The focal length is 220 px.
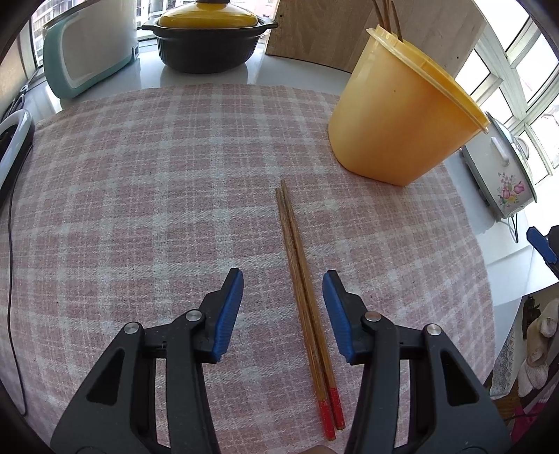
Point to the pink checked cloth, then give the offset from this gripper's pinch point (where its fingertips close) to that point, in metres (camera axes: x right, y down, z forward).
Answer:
(140, 196), offset (-0.113, -0.054, 0.015)

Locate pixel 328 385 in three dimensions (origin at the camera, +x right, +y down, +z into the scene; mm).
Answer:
(35, 122, 122)

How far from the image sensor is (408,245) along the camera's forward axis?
0.20m

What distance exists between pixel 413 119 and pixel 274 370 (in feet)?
0.70

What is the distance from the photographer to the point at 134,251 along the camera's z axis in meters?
0.13

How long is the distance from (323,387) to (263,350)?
5.6 centimetres

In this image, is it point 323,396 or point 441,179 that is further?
point 441,179

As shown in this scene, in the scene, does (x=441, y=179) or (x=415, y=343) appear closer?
(x=415, y=343)

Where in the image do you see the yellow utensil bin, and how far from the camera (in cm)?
(395,119), 14.2 cm

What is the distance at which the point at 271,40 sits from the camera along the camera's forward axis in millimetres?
281

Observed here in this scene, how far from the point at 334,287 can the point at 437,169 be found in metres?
0.34

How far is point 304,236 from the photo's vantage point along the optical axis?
17.2cm

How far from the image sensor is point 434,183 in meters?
0.27

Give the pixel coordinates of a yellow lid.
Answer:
[208, 16]

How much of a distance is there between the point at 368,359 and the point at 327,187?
16.2 cm

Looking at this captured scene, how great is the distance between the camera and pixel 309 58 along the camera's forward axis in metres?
0.33

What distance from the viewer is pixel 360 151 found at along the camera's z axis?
190 mm

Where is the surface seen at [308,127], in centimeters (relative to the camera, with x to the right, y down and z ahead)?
(3.2, -10.7, 23.1)

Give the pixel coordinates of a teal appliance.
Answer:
(91,45)

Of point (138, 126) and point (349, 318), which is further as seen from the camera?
point (138, 126)

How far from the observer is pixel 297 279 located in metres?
0.15
